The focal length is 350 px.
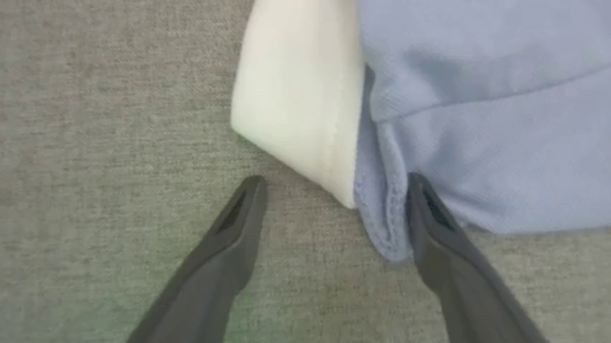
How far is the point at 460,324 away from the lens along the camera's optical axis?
6.8 centimetres

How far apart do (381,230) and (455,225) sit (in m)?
0.020

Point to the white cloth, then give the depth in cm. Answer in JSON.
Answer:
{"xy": [301, 81], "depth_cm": 9.6}

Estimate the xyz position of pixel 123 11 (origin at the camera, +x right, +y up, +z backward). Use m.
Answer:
(-0.055, 0.048, -0.105)

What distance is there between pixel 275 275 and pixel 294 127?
41mm

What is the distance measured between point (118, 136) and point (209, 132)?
0.026m

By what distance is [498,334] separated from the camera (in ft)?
0.196

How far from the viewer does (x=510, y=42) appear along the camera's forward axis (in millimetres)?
92

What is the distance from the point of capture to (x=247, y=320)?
0.096m

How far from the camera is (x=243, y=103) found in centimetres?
9.8

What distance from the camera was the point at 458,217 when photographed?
96mm

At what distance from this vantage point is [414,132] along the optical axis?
0.095m

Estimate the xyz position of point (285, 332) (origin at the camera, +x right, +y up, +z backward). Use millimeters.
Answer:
(-5, -44, -95)

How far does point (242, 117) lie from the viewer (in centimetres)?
9.8
